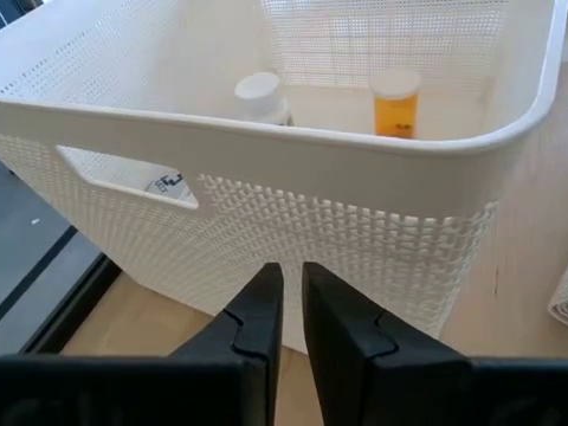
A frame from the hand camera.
**Locate an amber vial with one point.**
[395, 102]

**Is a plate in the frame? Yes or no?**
No.

**Point [343, 161] from point [415, 176], distance? No need to be exact.**
Straight line: 18 mm.

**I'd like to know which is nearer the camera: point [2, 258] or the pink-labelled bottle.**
The camera can't see the pink-labelled bottle from here.

**Locate a white-capped bottle and estimate the distance from the camera (millimeters).**
[260, 96], 337 mm

